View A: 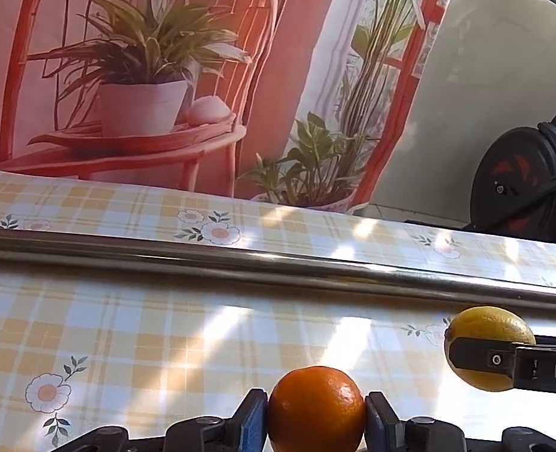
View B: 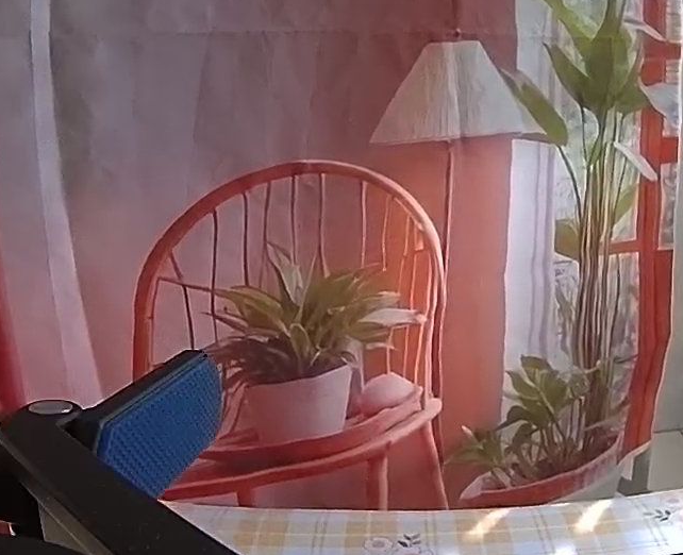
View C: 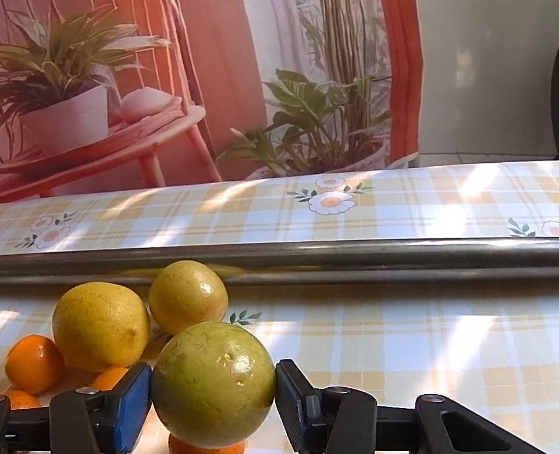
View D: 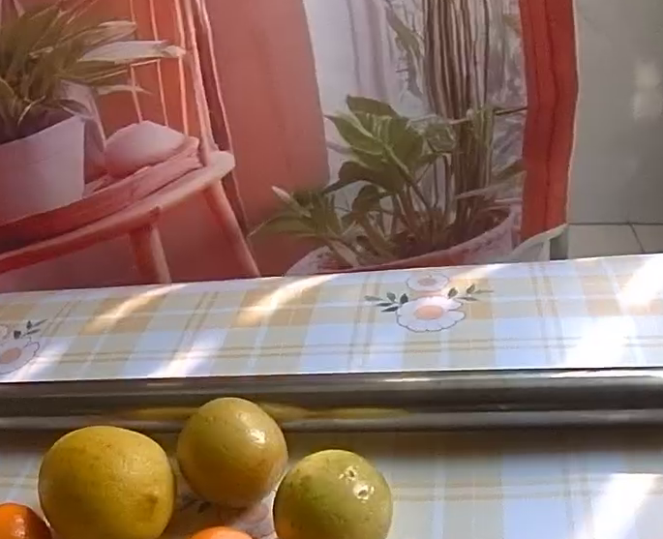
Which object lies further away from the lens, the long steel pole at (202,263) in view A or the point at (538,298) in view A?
The point at (538,298) in view A
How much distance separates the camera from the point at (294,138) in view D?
Approx. 32.3 in
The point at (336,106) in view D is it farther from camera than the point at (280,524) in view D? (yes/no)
Yes
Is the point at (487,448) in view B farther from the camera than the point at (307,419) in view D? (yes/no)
Yes
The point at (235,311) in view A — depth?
Approx. 13.8 in
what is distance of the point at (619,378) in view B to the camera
Approx. 49.9 in
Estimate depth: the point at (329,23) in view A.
Approx. 30.1 in
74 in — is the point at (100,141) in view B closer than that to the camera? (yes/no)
Yes
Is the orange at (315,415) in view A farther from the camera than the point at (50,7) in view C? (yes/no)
No
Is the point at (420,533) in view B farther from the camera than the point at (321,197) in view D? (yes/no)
No
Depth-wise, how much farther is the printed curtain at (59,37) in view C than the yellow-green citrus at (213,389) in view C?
Approx. 16.7 in
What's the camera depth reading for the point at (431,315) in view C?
Approx. 9.9 in
